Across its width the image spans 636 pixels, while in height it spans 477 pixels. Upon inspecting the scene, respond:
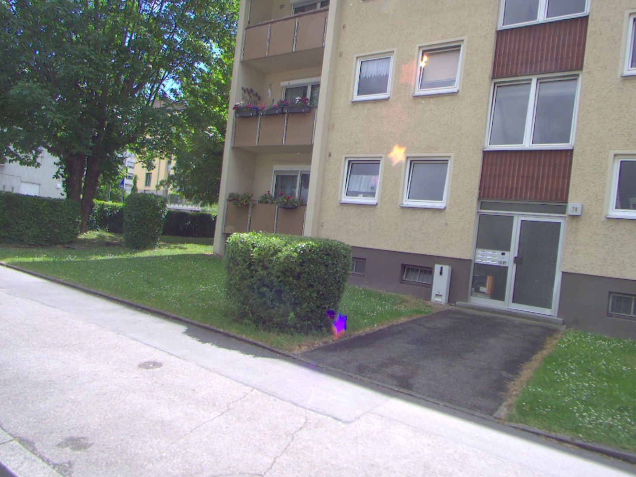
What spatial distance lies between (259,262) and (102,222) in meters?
18.6

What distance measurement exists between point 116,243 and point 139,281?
740 cm

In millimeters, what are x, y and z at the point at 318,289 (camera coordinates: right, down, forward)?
(17, 639, 5676)

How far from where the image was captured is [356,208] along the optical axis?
1186 cm

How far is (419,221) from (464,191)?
1.32 m

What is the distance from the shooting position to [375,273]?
1139 centimetres

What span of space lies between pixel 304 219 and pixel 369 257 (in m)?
2.33

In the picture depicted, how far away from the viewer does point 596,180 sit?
8.46 metres

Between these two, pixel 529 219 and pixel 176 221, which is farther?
pixel 176 221

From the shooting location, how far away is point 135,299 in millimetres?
7084

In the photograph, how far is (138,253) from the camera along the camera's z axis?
12.8 metres

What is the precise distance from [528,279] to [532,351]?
349 cm

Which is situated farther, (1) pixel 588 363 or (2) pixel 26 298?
(2) pixel 26 298

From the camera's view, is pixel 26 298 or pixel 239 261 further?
pixel 26 298

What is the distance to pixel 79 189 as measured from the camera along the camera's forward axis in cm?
1707

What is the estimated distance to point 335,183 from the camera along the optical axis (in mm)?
12341

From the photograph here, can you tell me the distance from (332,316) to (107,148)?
14207mm

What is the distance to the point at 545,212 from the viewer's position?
9068 millimetres

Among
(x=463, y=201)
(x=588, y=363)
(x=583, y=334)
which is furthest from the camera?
(x=463, y=201)

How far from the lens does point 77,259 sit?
10846 millimetres

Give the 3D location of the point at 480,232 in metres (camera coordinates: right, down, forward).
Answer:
(3.82, -0.14, 9.92)

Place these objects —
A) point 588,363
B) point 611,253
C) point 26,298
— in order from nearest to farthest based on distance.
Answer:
1. point 588,363
2. point 26,298
3. point 611,253

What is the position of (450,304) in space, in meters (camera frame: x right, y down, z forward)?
(3.12, 1.50, 9.91)
